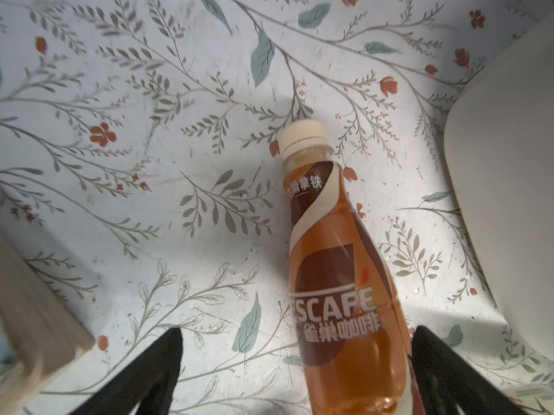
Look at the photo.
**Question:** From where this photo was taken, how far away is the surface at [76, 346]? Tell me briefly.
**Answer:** Around 134 mm.

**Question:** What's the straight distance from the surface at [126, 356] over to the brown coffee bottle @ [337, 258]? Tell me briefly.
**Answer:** Looks like 135 mm.

